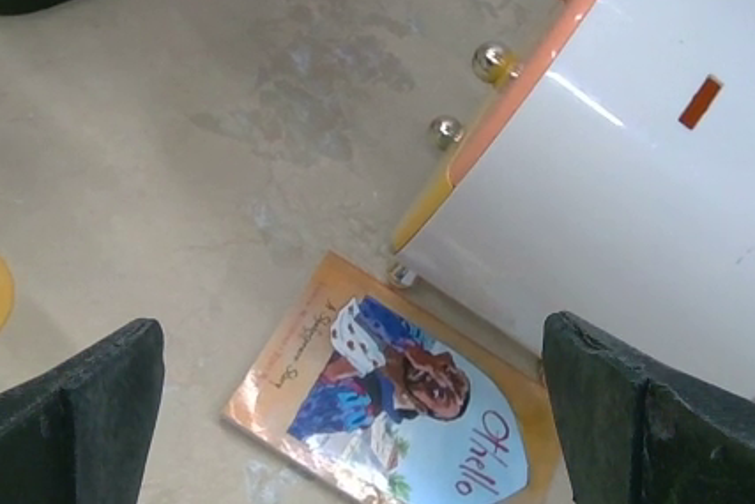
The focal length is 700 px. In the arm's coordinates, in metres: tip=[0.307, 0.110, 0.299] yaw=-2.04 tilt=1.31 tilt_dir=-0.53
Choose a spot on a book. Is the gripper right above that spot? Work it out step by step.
Book: pixel (388, 405)
Where the gripper would land: (236, 467)
Offset right in the picture ≈ 0.091 m
Offset up in the picture ≈ 0.038 m
Picture right, in the arm's axes = (cos(yaw), sin(yaw)) = (cos(-2.04), sin(-2.04)) = (-0.452, -0.892)
Picture up, in the arm's axes = (-sin(yaw), cos(yaw)) = (0.892, -0.452)
Move = offset right × picture right + offset up × picture up = 0.091 × (-0.452, -0.892) + 0.038 × (0.892, -0.452) = (-0.007, -0.098) m
New position = tip + move = (0.307, 0.110) + (-0.007, -0.098) = (0.300, 0.012) m
Length of the move = √((-0.007)² + (-0.098)²) = 0.098 m
Lined up (within 0.02 m)? 0.098 ≥ 0.02, so no
